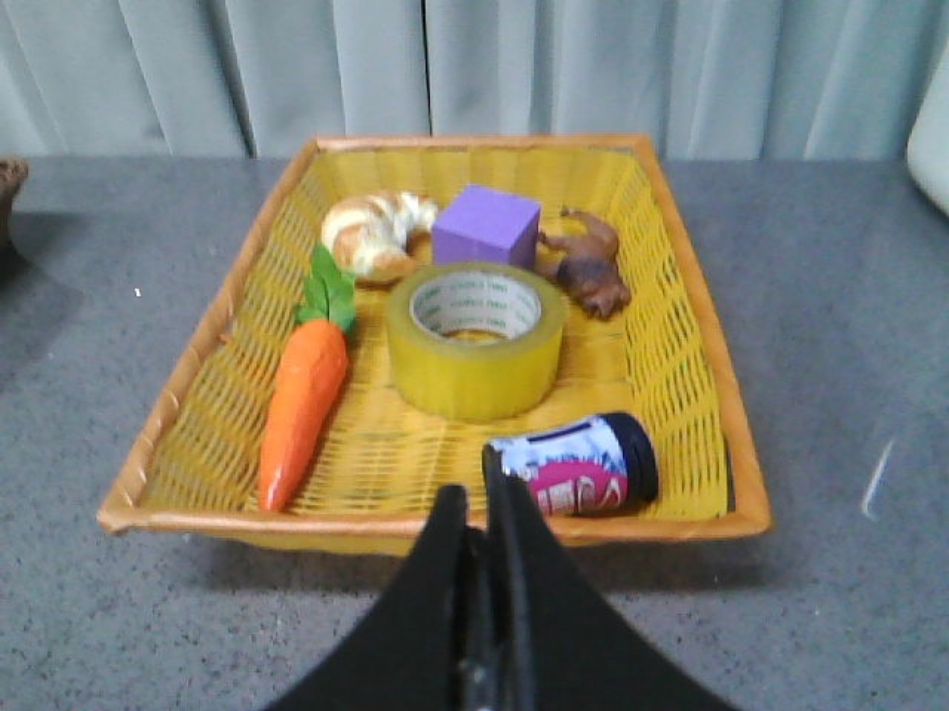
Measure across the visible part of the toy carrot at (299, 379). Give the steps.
Physical size ≈ 3.7 cm
Edge pixels: (278, 373), (338, 391)
Apparent size = √((338 − 278)² + (391 − 373)²) = 63 px
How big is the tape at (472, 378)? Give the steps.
Physical size ≈ 10.1 cm
Edge pixels: (389, 342), (559, 342)
Apparent size = 559 − 389 = 170 px
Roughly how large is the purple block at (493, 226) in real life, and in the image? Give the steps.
Physical size ≈ 7.3 cm
Edge pixels: (435, 222), (537, 229)
Apparent size = √((537 − 435)² + (229 − 222)²) = 102 px
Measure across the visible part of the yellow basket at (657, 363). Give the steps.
Physical size ≈ 29.7 cm
Edge pixels: (187, 347), (723, 341)
Apparent size = √((723 − 187)² + (347 − 341)²) = 536 px
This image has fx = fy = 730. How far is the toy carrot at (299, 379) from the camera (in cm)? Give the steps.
Depth = focal length × physical size / apparent size = 730 × 3.7 / 63 = 42.9 cm
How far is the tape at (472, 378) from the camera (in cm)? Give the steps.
Depth = focal length × physical size / apparent size = 730 × 10.1 / 170 = 43.4 cm
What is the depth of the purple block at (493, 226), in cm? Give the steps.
Depth = focal length × physical size / apparent size = 730 × 7.3 / 102 = 52.2 cm
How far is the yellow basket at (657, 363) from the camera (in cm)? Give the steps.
Depth = focal length × physical size / apparent size = 730 × 29.7 / 536 = 40.4 cm
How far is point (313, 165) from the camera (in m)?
0.586
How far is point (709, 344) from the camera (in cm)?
39.8
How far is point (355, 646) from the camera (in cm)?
7.2
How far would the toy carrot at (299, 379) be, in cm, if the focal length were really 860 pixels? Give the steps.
Depth = focal length × physical size / apparent size = 860 × 3.7 / 63 = 50.5 cm
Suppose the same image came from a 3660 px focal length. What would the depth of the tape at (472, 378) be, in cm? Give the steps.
Depth = focal length × physical size / apparent size = 3660 × 10.1 / 170 = 217.4 cm
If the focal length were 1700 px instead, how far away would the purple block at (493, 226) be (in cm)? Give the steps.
Depth = focal length × physical size / apparent size = 1700 × 7.3 / 102 = 121.7 cm
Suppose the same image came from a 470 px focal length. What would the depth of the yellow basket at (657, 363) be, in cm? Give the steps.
Depth = focal length × physical size / apparent size = 470 × 29.7 / 536 = 26.0 cm
